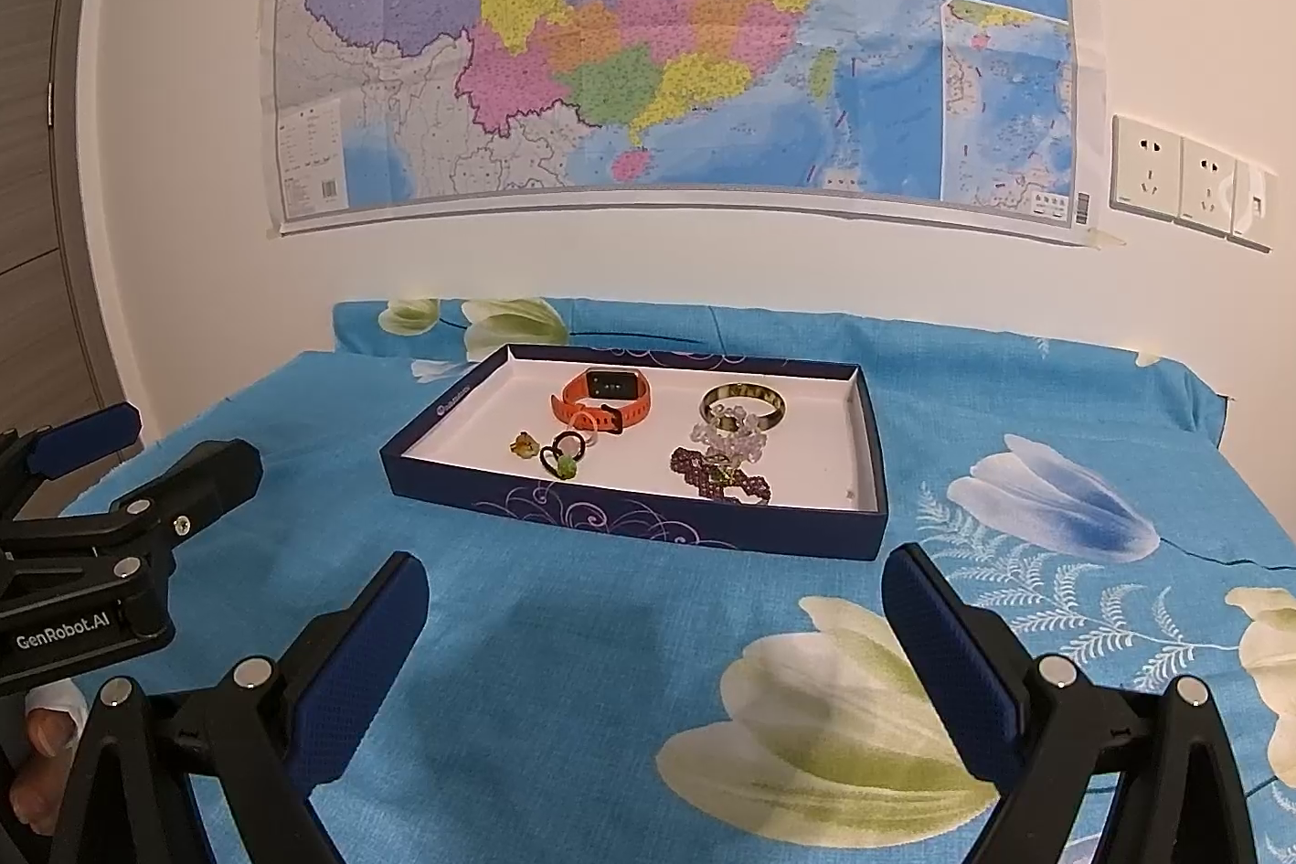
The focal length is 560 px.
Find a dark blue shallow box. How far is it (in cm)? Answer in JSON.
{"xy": [813, 462], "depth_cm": 35.1}
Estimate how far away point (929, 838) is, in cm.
13.0
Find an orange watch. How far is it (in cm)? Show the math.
Pixel: (595, 383)
Edges: (551, 400), (650, 403)
Size in the image = √((650 - 551)² + (403 - 400)²) = 99 px
Physical size ≈ 7.2 cm
Depth = focal length · physical size / size in the image = 560 · 7.2 / 99 = 40.7 cm
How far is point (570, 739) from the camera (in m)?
0.185
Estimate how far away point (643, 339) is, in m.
0.515
